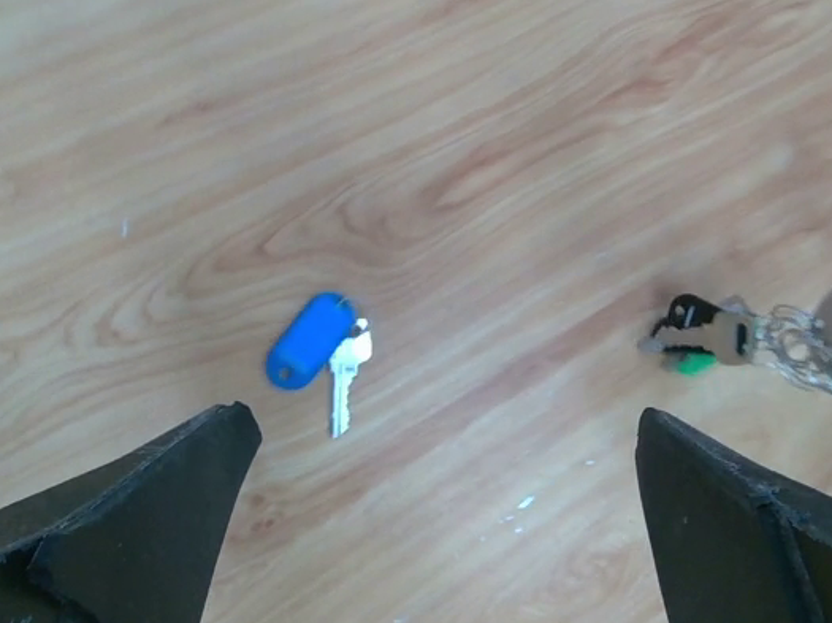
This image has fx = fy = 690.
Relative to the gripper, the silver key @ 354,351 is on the left.
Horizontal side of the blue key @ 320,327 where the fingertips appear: right
